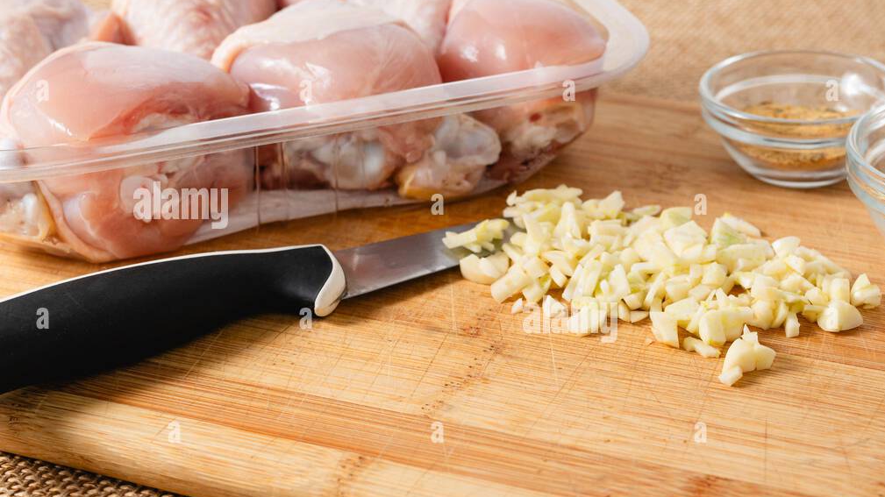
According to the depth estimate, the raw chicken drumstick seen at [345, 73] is 57 centimetres from the camera.
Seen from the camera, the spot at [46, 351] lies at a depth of 50 centimetres.
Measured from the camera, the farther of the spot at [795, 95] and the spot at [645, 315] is the spot at [795, 95].
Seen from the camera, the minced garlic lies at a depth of 55 centimetres.
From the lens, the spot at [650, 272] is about 56 centimetres away.
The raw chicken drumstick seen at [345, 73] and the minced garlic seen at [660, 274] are 12 centimetres apart.
